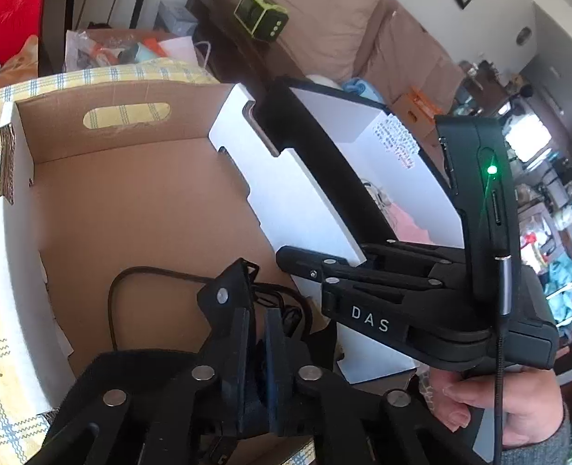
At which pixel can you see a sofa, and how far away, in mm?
(329, 26), 785 mm

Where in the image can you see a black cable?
(115,282)

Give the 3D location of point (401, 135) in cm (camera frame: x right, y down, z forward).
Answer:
(22.2, -18.5, 49.2)

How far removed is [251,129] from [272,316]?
0.490 feet

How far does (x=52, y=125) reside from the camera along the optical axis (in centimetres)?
13.3

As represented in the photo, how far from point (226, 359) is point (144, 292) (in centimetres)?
9.5

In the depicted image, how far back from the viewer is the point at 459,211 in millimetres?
101

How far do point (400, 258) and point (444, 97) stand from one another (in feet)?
6.304

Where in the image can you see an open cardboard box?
[130,206]

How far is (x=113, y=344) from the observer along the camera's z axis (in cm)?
12.5

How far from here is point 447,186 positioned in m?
0.451

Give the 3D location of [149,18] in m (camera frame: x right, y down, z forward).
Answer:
(-0.458, -0.776, 0.718)

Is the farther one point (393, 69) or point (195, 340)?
point (393, 69)

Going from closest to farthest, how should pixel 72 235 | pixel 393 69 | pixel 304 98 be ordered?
pixel 72 235 < pixel 304 98 < pixel 393 69

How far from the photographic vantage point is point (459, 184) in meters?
0.098

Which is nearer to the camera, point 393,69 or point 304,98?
point 304,98

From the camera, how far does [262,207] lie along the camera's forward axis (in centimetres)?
21.8

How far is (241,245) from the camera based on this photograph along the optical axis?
0.205 meters

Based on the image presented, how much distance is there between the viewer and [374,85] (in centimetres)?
117.0

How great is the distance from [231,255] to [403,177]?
42.1 cm
